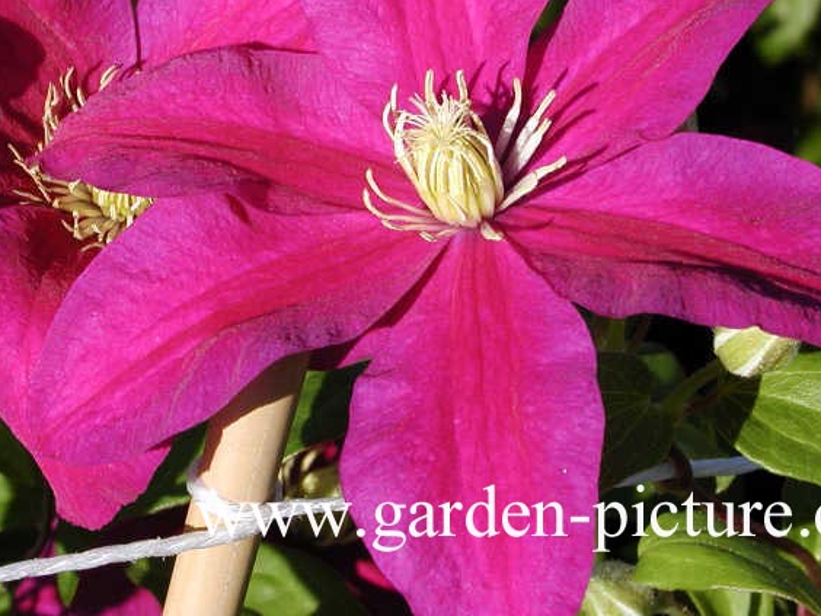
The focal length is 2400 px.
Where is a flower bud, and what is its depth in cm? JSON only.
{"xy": [753, 350], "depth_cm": 41.1}
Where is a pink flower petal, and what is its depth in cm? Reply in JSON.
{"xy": [727, 248], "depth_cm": 37.7}
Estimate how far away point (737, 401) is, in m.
0.444
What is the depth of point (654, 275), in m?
0.372
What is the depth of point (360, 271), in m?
0.383
